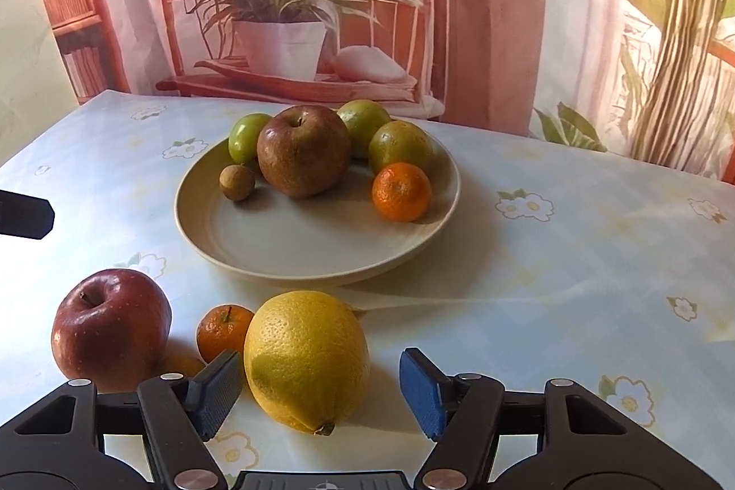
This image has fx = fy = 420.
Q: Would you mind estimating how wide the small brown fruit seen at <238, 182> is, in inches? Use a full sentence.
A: To grasp the small brown fruit seen at <238, 182>, the gripper must open about 1.1 in.
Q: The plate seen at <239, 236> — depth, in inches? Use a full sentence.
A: The plate seen at <239, 236> appears at a camera distance of 11.0 in.
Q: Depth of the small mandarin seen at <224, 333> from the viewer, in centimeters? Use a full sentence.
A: From the lens, the small mandarin seen at <224, 333> is about 19.9 cm away.
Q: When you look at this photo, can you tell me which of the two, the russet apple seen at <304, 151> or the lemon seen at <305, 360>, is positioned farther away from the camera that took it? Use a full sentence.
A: When the russet apple seen at <304, 151> and the lemon seen at <305, 360> are compared by camera distance, the farther is the russet apple.
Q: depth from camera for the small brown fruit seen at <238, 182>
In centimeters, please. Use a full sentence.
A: Measured from the camera, the small brown fruit seen at <238, 182> is 29.4 cm away.
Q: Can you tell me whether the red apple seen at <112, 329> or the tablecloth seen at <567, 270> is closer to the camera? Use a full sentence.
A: Out of the red apple seen at <112, 329> and the tablecloth seen at <567, 270>, closest to the camera is the red apple.
